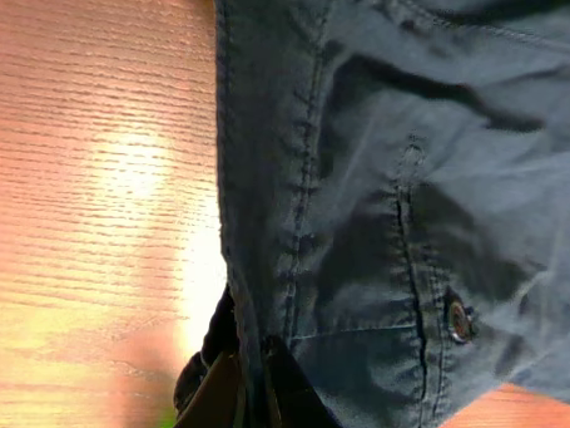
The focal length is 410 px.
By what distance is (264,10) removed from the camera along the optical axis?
0.570ft

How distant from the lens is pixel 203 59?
0.585 ft

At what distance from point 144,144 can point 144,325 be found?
0.12 metres

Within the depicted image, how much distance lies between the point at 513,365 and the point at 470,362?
3.9cm

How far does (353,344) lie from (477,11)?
0.20m

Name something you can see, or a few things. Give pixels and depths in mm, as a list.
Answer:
- fabric (454, 173): 240 mm

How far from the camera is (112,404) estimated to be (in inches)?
11.08

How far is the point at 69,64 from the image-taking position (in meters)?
0.17

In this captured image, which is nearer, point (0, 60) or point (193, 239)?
point (0, 60)

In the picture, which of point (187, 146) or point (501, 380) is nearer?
point (187, 146)

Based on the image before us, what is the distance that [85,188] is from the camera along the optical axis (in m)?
0.20

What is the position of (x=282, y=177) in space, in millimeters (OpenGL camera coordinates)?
(-2, 19, -211)

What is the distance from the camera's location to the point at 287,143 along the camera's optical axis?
20.4cm

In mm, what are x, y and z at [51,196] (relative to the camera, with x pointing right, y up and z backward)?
(-117, 9, -196)

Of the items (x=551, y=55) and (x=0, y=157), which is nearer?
(x=0, y=157)

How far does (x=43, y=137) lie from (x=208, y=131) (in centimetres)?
7.7

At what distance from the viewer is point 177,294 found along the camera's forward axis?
24.2cm

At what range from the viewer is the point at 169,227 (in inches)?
8.59
